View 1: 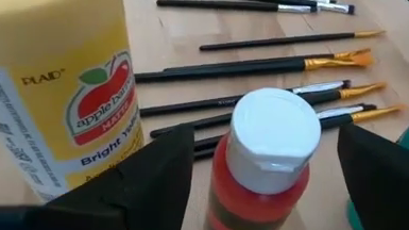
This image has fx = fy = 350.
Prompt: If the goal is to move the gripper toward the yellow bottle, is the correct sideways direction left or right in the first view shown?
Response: left

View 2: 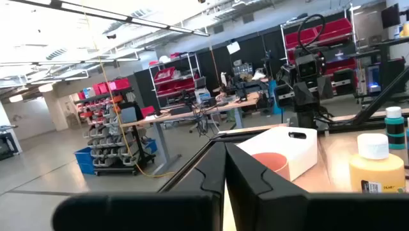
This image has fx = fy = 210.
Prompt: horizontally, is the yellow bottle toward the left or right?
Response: right

